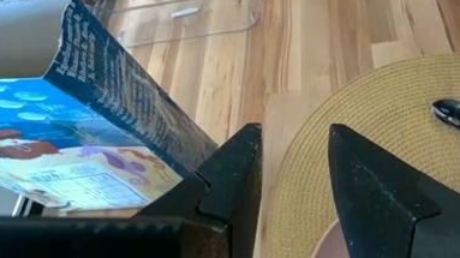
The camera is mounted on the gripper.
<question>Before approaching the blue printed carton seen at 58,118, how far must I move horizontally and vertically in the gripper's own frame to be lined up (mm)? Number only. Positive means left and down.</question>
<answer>[+150, +62]</answer>
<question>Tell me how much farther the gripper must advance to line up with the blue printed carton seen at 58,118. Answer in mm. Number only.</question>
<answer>138</answer>
